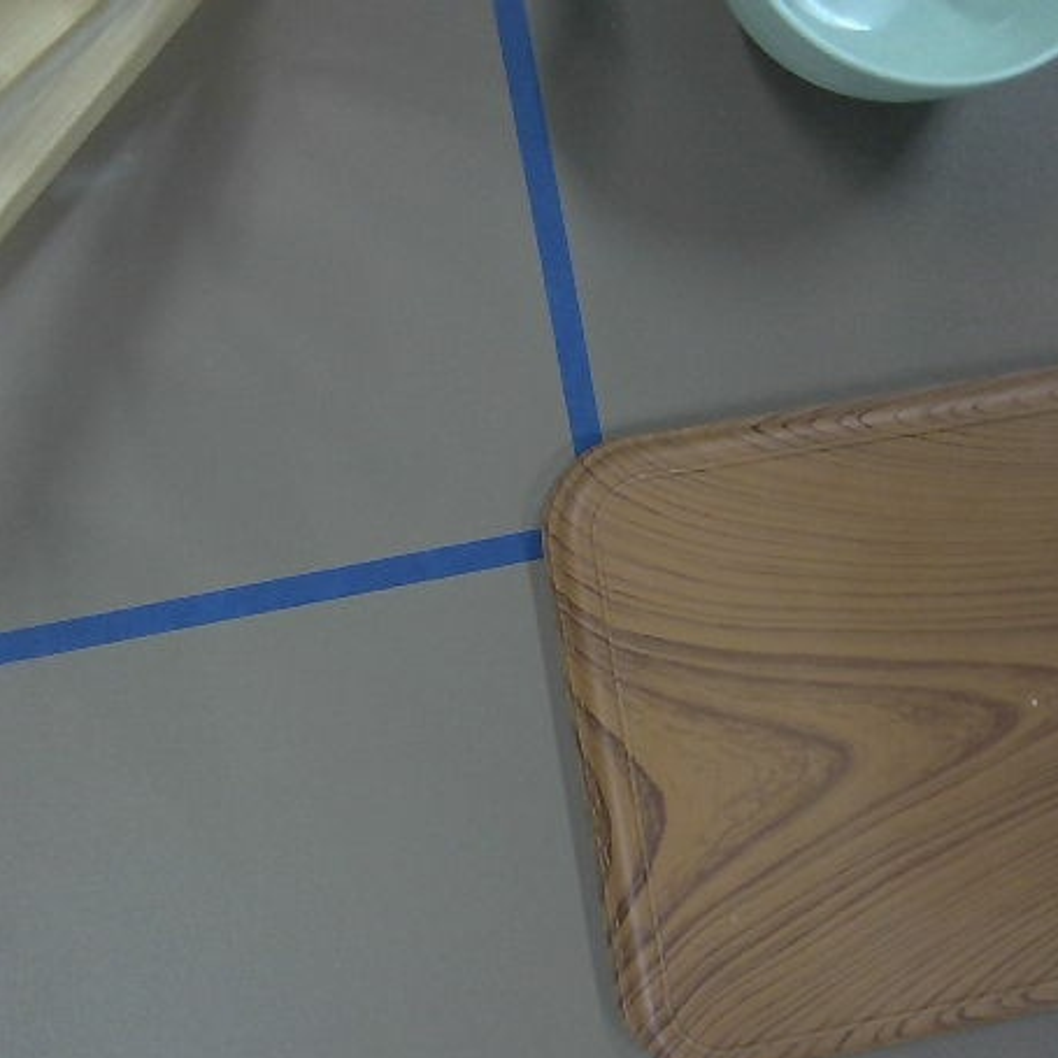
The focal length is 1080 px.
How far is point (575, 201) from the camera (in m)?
0.360
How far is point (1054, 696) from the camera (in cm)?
36.3
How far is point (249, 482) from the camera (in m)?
0.356
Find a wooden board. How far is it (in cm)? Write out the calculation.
Position in the image: (859, 626)
Edges: (841, 408), (940, 1030)
Span in the image = sqrt((940 - 841)^2 + (1030 - 408)^2) = 630 px
Actual span ≈ 21.3 cm
Depth = focal length * actual span / span in the image = 1080 * 21.3 / 630 = 36.5 cm
